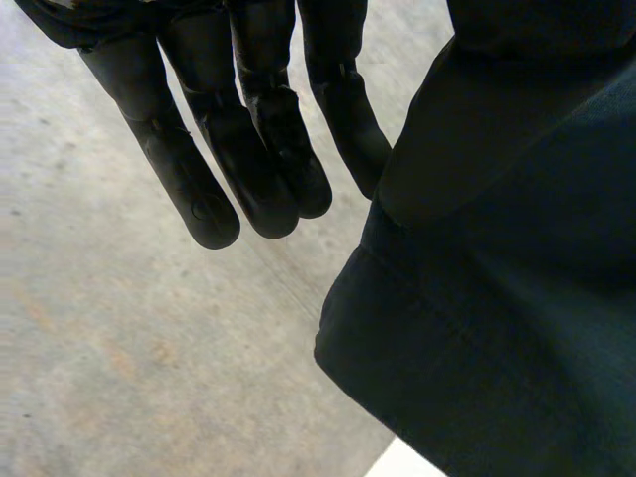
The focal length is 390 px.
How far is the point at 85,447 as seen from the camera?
1.974 ft

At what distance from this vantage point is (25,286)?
62.5 cm

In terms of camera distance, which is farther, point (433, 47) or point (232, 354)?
point (433, 47)

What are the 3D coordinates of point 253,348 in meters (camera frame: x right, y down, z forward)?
(-0.117, 0.191, 0.700)

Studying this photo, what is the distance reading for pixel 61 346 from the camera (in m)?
0.621

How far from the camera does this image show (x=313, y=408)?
27.75 inches

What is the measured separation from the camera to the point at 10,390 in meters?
0.592

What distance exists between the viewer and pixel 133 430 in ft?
2.044

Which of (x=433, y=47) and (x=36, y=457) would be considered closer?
(x=36, y=457)

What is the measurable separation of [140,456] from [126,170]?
1.596 ft

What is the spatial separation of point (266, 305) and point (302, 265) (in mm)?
102

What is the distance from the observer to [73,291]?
0.642m

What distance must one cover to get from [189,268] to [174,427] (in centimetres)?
26.6

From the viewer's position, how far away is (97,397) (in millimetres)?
620

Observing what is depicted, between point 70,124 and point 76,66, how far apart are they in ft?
0.397

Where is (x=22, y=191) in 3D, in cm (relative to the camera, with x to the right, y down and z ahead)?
(-50.2, -8.6, 65.4)

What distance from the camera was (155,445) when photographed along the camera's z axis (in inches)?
24.67

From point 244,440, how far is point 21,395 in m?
0.354

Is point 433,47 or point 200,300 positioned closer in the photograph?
point 200,300

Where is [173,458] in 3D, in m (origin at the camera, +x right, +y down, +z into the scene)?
(-0.237, 0.353, 0.630)

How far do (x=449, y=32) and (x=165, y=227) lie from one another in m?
0.850
